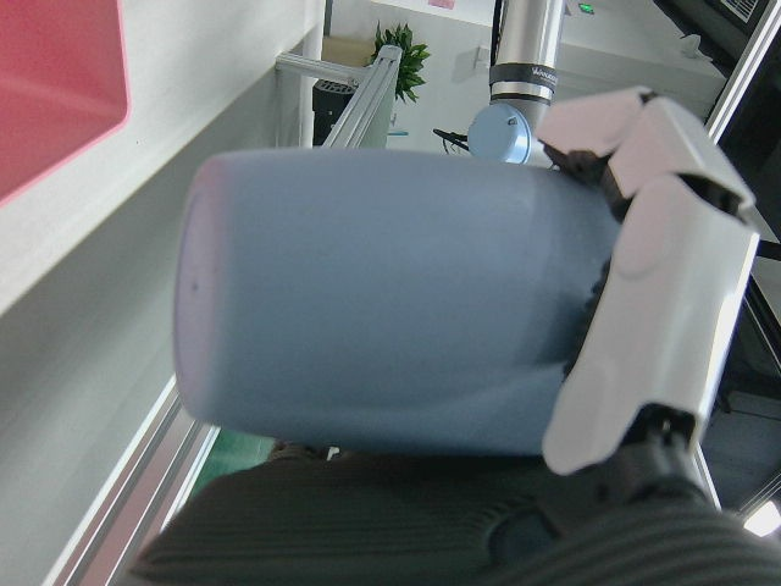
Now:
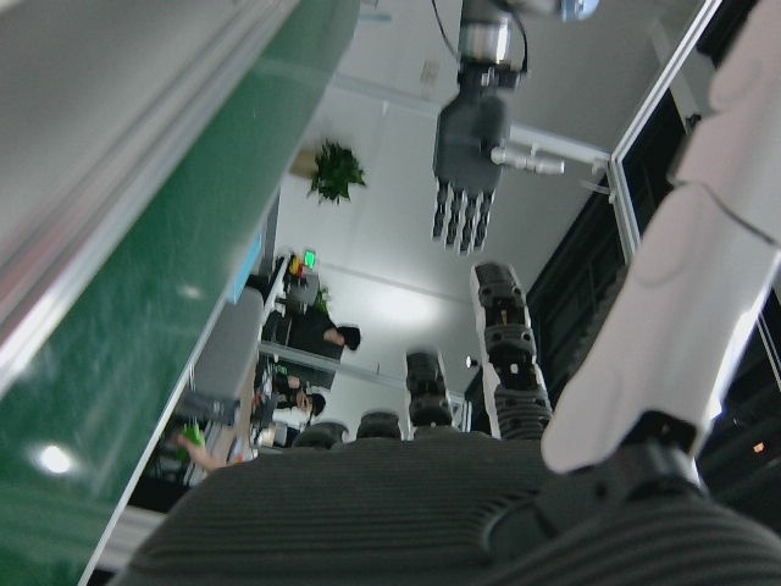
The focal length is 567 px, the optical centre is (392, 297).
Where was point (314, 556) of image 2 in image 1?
on the gripper
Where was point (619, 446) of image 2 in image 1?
on the gripper
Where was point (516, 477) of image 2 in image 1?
on the gripper
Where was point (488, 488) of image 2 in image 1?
on the gripper
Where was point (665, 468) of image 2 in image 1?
on the gripper
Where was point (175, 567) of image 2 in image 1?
on the gripper
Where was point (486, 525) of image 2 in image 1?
on the gripper
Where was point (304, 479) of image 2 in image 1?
on the gripper
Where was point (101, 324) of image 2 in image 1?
hidden
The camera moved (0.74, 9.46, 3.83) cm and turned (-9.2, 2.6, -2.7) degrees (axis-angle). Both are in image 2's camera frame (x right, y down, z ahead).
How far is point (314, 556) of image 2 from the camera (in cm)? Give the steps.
Match in image 1: it moves with the camera, so can't triangulate
Depth ~ 7.2 cm
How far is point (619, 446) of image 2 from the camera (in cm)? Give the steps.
Match in image 1: it moves with the camera, so can't triangulate
Depth ~ 7.1 cm
